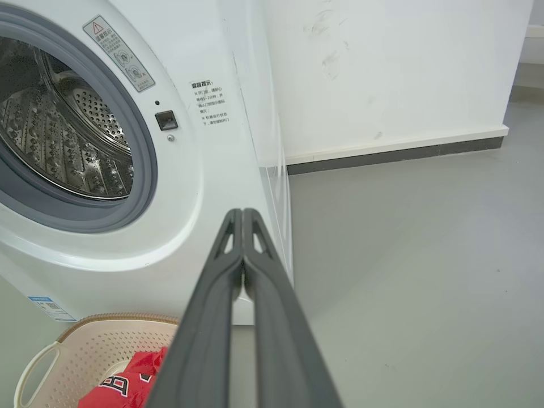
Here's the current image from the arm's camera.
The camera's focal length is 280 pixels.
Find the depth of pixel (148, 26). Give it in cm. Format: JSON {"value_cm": 24.0}
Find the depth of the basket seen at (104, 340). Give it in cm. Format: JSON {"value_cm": 53.4}
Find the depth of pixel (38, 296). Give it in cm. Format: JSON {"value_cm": 57.0}
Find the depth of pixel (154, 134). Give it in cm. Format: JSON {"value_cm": 33.2}
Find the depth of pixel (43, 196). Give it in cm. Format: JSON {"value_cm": 46.4}
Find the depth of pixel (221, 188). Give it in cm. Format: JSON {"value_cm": 35.7}
